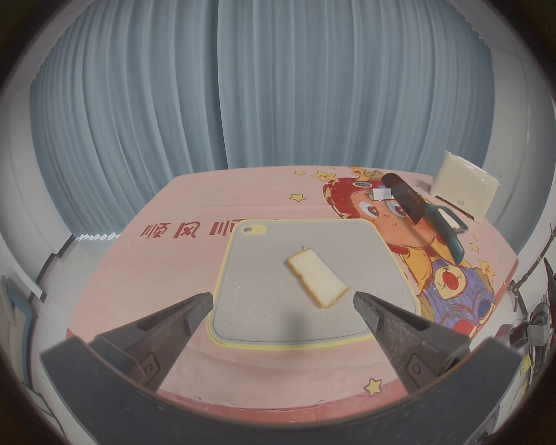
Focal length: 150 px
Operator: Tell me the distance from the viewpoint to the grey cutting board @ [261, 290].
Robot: ~17.3 cm.
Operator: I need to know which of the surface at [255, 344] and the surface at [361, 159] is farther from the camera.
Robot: The surface at [361, 159].
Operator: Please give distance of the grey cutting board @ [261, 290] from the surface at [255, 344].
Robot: ~6.2 cm.
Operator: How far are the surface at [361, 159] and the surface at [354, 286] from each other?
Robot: ~116.1 cm.
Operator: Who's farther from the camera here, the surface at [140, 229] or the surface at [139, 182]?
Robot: The surface at [139, 182].
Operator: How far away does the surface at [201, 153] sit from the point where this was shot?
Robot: ~90.1 cm.
